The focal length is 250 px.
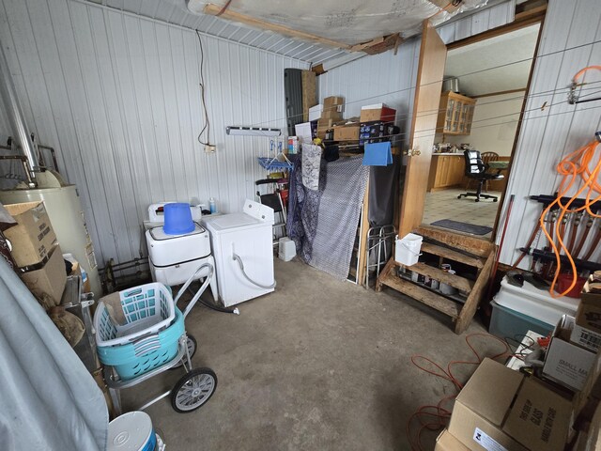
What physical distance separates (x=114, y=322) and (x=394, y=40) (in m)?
3.38

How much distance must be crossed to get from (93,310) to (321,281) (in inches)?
83.0

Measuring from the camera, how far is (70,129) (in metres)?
2.26

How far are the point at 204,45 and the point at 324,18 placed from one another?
1.65 meters

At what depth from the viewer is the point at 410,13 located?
5.97ft

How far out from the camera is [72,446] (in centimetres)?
83

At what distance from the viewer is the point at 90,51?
2.23 metres

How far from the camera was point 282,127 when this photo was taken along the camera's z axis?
370 centimetres

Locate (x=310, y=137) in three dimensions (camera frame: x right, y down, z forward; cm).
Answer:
(14, -122, 341)

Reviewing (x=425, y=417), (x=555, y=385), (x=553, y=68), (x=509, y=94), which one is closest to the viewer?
(x=555, y=385)

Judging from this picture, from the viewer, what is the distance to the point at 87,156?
7.77ft

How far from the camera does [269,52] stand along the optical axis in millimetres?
3260

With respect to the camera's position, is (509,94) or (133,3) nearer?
(133,3)

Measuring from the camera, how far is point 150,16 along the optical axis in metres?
2.42

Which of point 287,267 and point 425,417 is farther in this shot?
point 287,267

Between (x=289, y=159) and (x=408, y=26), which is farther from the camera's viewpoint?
(x=289, y=159)

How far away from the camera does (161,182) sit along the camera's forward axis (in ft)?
9.20

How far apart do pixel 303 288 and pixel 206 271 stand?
3.84 feet

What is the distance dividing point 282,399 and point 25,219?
155cm

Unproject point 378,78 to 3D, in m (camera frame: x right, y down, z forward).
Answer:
(0.95, -1.78, 2.97)

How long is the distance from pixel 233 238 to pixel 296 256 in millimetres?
1541

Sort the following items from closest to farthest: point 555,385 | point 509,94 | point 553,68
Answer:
point 555,385 < point 553,68 < point 509,94

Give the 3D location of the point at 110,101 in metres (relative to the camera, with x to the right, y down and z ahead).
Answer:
(-1.85, -1.20, 2.39)
